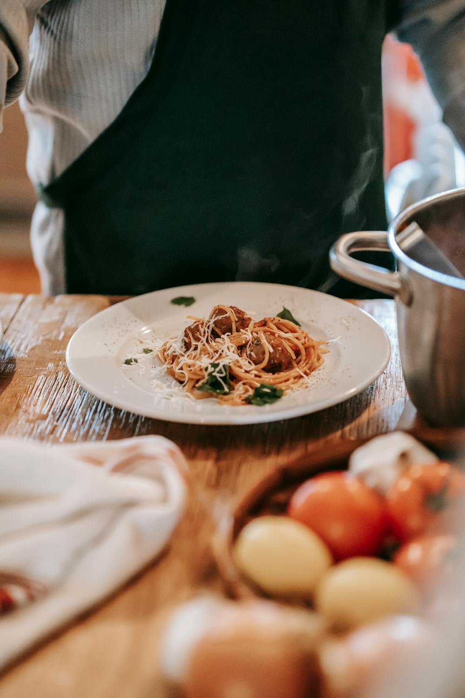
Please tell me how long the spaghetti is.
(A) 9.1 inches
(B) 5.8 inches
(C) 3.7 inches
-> (B)
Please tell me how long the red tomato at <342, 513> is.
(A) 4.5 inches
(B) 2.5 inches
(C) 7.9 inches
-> (B)
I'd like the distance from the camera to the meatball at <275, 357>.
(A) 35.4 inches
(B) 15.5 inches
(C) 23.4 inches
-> (A)
